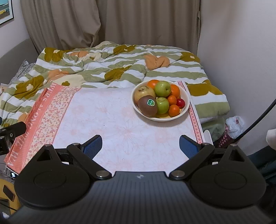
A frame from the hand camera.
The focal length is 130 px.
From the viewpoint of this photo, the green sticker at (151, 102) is 356 mm away.
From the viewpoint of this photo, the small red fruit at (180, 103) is 414 mm away.
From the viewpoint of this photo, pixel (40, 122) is 397 mm away.
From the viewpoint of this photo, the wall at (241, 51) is 594 mm away.
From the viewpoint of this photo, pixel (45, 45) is 1244 mm away.
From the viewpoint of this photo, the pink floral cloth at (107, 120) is 406 mm away.
